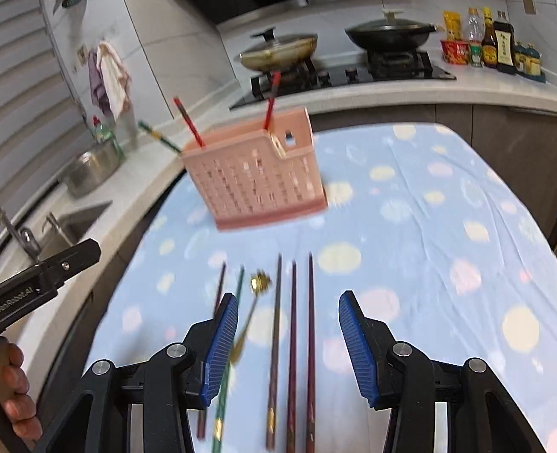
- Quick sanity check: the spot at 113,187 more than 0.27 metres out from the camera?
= yes
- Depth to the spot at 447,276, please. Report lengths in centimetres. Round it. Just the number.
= 25
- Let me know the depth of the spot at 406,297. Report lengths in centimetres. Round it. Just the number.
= 25
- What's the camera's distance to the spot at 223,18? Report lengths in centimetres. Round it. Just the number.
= 92
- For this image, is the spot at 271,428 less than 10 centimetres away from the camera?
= no
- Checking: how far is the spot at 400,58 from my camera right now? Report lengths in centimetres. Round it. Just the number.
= 73
